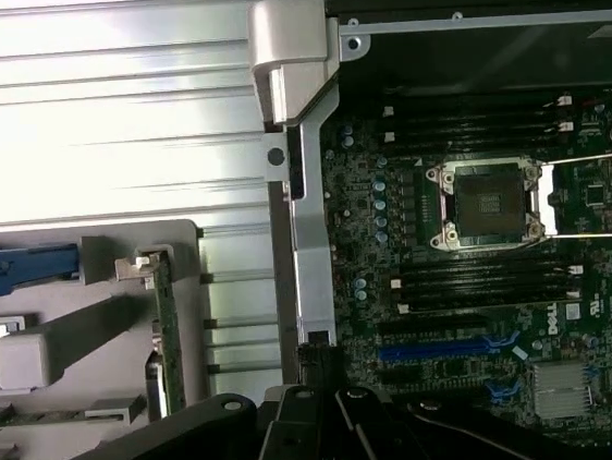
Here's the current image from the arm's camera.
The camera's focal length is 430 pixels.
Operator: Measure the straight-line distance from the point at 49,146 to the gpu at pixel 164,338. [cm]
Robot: 20.7 cm
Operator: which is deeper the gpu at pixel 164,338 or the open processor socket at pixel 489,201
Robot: the open processor socket
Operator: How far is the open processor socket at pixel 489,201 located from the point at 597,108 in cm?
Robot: 12.1 cm
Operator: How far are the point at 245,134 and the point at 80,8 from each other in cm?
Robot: 17.9 cm
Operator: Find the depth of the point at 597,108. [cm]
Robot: 36.1 cm
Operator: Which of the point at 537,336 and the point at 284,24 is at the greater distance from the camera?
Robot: the point at 537,336
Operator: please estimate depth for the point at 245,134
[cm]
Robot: 36.8 cm
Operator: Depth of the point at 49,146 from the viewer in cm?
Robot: 36.5 cm
